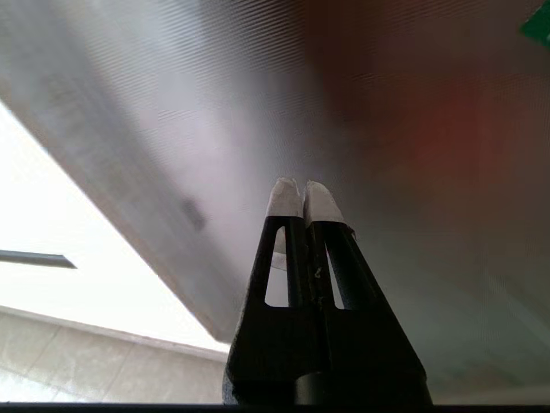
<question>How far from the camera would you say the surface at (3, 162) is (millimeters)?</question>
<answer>Close to 978 millimeters.</answer>
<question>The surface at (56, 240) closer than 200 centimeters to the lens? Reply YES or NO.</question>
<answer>YES</answer>
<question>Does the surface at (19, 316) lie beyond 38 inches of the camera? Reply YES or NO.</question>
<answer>YES</answer>
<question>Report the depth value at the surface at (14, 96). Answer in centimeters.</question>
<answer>Approximately 79.9 centimeters.</answer>
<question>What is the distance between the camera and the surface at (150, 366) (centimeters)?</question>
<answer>It's roughly 167.3 centimeters from the lens.</answer>
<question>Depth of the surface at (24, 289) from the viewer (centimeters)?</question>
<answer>It's 187.1 centimeters away.</answer>
